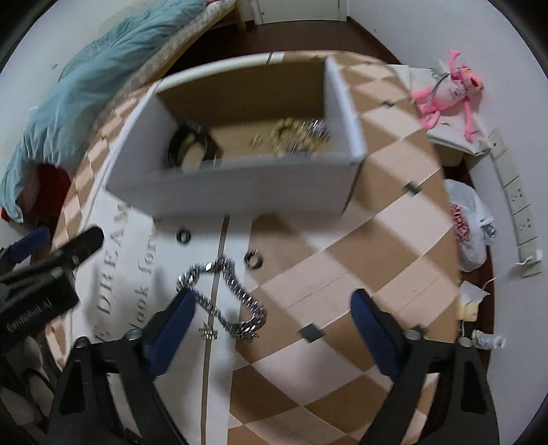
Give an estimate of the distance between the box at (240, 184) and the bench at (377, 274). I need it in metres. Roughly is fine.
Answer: 0.11 metres
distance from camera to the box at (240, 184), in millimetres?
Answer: 123 millimetres
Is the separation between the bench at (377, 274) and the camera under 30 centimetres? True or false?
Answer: true
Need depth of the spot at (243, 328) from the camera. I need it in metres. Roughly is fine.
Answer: 0.14 metres
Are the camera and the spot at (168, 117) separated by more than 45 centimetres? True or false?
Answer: false
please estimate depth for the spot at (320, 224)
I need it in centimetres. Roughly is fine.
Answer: 16 centimetres
